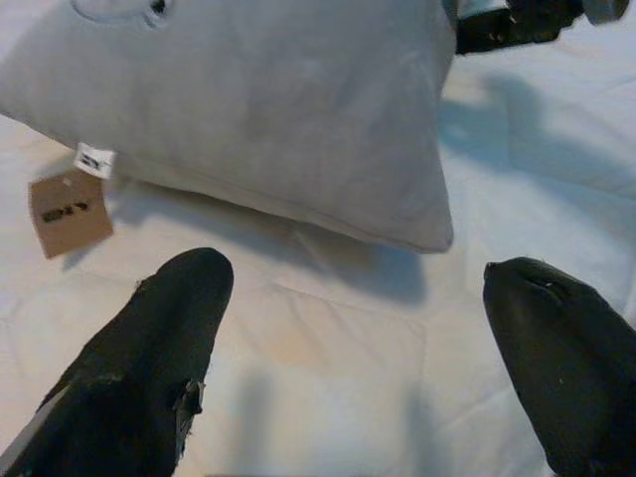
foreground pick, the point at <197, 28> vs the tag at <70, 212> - The point at <197, 28>
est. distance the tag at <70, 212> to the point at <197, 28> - 5 inches
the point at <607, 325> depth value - 3 inches
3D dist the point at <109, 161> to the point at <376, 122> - 5 inches
